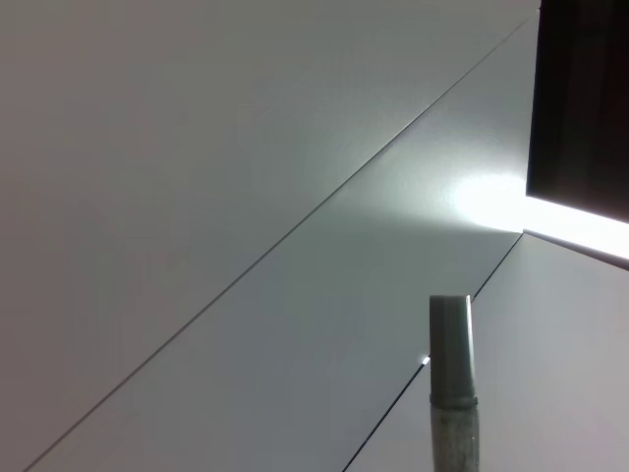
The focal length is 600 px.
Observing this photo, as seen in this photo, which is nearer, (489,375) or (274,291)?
(274,291)

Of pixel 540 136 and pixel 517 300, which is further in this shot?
pixel 540 136

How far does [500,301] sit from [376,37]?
61.0cm

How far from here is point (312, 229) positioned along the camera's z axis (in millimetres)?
568

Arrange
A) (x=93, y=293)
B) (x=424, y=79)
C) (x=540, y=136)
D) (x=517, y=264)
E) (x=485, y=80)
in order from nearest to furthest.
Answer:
(x=93, y=293) < (x=424, y=79) < (x=485, y=80) < (x=517, y=264) < (x=540, y=136)

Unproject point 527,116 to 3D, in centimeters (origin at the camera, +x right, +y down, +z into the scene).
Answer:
(34.9, -19.4, 95.8)

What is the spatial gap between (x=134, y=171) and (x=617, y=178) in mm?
3289

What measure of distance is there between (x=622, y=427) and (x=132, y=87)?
775 mm

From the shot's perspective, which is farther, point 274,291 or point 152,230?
point 274,291

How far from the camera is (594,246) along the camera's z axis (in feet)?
11.041

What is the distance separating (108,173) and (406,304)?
52.1 centimetres

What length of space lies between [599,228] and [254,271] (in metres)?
3.234

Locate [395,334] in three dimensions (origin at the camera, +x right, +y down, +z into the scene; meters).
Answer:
(0.119, 0.130, 0.810)

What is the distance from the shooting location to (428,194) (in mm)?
752

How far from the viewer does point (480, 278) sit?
102.5 centimetres

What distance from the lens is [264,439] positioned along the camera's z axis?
0.622 meters

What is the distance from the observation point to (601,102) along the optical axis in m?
2.962

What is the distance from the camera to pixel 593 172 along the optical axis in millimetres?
3248

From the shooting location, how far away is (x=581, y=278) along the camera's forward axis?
1.038 m

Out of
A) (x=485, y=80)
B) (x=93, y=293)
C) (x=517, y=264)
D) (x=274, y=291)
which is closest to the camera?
(x=93, y=293)

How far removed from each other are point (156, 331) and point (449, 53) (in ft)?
1.473

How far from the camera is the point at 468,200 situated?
2.848 ft

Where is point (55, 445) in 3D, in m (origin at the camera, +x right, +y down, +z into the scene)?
(-0.170, 0.140, 0.407)
